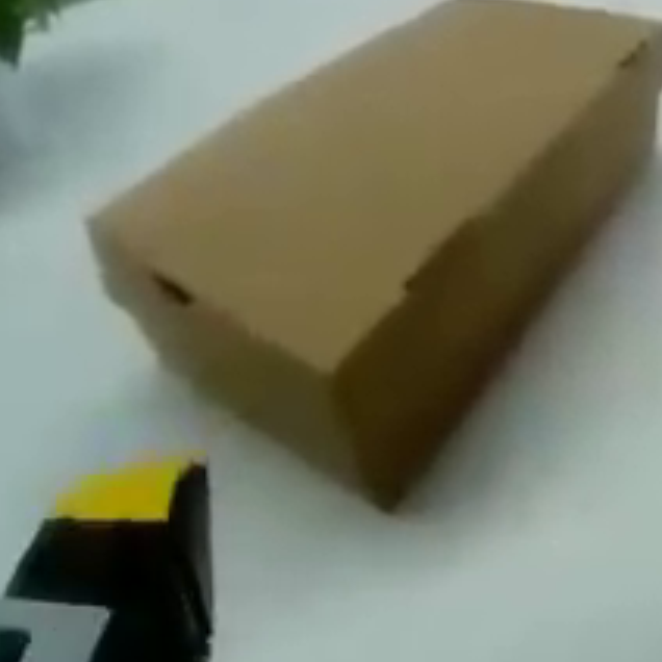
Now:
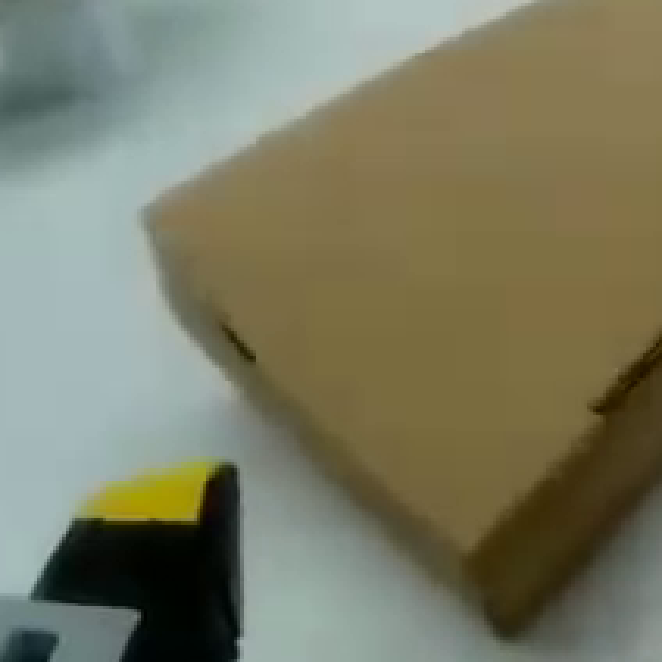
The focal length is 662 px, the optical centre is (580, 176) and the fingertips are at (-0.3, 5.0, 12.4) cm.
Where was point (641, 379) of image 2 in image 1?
[438, 275]
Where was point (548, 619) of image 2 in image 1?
[420, 490]
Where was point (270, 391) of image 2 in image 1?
[197, 321]
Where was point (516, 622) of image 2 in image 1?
[393, 493]
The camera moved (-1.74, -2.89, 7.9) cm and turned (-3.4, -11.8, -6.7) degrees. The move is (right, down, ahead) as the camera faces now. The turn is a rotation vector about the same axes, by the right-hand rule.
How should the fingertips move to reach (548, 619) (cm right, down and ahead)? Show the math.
Match in image 1: (420, 490)
Lens distortion: too large to triangulate
Depth by eye ≈ 16.4 cm
Right of the camera ≈ -1.0 cm
Down from the camera ≈ 13.1 cm
Offset = (right, down, depth) − fingertips = (-1.0, 13.1, 16.4) − (-0.3, 5.0, 12.4) = (-0.7, 8.1, 4.0) cm
Would the fingertips close on that exact spot? no
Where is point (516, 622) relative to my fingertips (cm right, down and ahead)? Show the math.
Match in image 1: (393, 493)
Lens distortion: too large to triangulate
Depth by eye ≈ 15.7 cm
Right of the camera ≈ -1.8 cm
Down from the camera ≈ 12.7 cm
Offset = (right, down, depth) − fingertips = (-1.8, 12.7, 15.7) − (-0.3, 5.0, 12.4) = (-1.5, 7.7, 3.3) cm
Would the fingertips close on that exact spot? no
